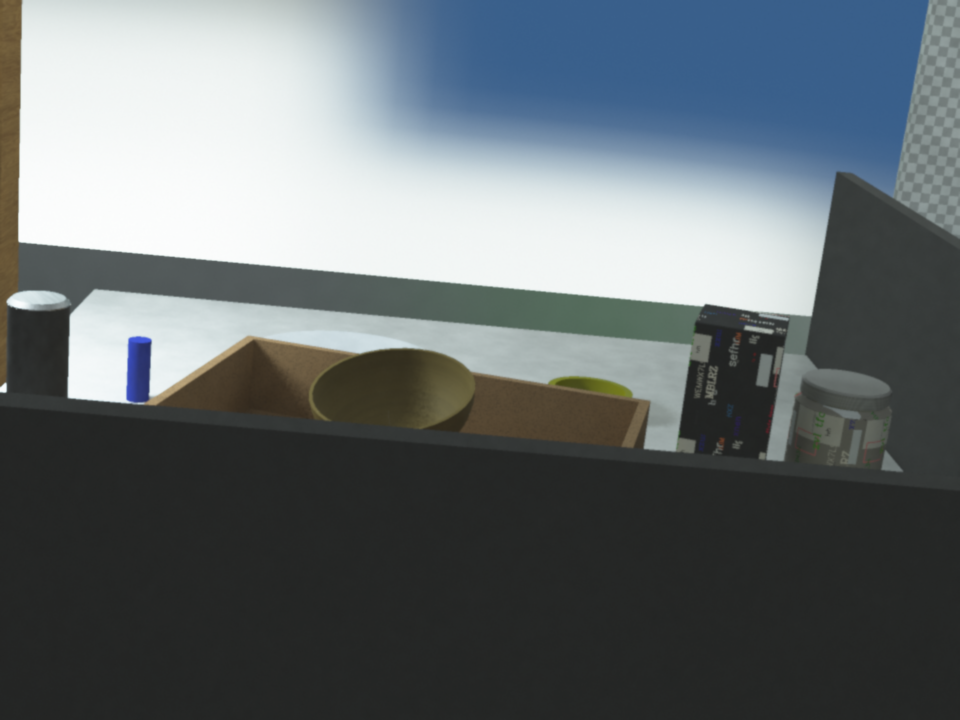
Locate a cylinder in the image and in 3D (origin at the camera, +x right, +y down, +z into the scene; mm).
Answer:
[138,369], at (-334, 9, 1442)

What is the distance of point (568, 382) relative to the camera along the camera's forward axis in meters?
1.601

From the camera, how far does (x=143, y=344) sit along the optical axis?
143.6cm

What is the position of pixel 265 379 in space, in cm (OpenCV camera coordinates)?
(-21.1, 1.9, 145.0)

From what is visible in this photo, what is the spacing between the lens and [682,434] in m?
1.241

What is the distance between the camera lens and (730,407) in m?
1.225

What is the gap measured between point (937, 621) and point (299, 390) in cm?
83.1

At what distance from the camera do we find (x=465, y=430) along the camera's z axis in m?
1.418

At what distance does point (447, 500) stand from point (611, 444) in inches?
27.70

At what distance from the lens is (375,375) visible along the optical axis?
4.453 feet

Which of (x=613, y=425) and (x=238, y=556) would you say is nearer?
(x=238, y=556)

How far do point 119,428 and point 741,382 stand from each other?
2.151 feet

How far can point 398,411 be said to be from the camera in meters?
1.353

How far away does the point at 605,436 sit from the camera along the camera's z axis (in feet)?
4.557

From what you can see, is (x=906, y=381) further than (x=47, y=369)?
Yes

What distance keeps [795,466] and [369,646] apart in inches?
8.87

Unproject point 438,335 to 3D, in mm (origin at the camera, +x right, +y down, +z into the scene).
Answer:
(-51, -30, 1802)

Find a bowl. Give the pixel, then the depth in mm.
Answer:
(395,390), 1359 mm

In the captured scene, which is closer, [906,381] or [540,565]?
[540,565]
